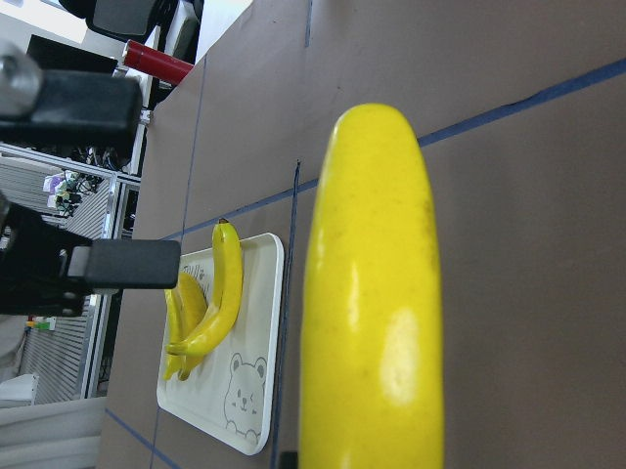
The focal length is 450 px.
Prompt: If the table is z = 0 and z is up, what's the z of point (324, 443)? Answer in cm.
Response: approximately 21.3 cm

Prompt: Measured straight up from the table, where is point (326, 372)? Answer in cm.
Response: approximately 21.3 cm

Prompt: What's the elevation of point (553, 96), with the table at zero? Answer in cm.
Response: approximately 0.0 cm

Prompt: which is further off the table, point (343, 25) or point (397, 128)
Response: point (397, 128)

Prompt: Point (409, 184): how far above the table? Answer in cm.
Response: approximately 18.5 cm

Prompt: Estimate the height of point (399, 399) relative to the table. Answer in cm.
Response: approximately 20.0 cm

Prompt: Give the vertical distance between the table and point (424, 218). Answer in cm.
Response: approximately 18.3 cm

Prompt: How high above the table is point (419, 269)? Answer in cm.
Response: approximately 18.9 cm

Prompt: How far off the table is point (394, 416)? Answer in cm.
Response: approximately 20.2 cm

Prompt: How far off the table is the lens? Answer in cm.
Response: approximately 29.5 cm

